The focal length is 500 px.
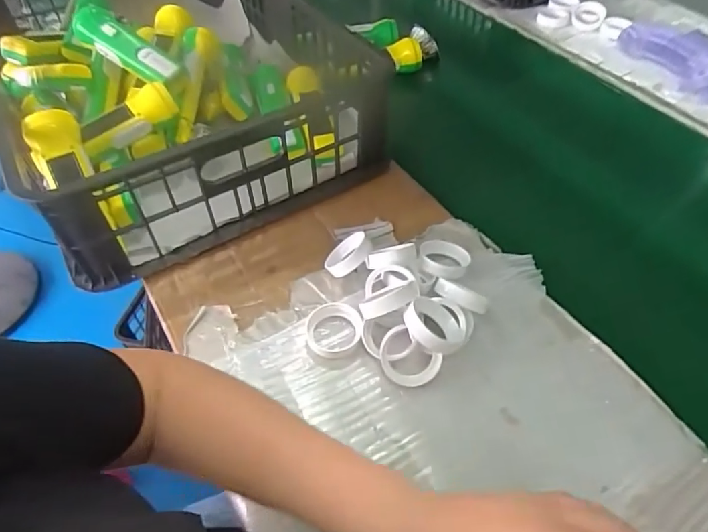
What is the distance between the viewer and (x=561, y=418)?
42.2 centimetres

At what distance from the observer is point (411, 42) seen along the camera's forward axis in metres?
0.784

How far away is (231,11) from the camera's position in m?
0.879

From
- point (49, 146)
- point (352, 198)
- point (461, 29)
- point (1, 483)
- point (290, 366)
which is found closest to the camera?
point (1, 483)

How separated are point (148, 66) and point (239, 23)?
333 millimetres

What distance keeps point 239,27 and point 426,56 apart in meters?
0.333

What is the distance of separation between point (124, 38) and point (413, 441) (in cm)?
59.9

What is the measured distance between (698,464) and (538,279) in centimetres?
20.7

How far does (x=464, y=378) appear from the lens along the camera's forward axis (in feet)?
1.469

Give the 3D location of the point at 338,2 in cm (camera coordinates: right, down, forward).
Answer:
(-3.2, -55.1, 104.7)

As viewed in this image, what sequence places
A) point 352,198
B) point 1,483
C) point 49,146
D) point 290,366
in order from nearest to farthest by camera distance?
point 1,483 → point 290,366 → point 49,146 → point 352,198

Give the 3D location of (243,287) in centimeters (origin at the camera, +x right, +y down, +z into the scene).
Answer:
(-11.6, 2.2, 52.5)

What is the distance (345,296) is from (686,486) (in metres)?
0.324

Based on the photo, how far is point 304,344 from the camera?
0.469 meters

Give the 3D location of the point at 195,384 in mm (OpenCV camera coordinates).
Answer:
(-109, 81, 343)

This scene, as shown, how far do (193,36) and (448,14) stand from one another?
64.9 cm

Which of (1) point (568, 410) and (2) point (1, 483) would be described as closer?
(2) point (1, 483)

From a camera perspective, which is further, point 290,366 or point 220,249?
point 220,249

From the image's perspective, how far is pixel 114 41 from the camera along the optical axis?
0.623 meters

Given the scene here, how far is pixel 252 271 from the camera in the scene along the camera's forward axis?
54.0cm

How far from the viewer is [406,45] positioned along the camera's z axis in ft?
2.572

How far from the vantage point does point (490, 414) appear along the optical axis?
0.427m

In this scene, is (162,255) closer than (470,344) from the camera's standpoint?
No
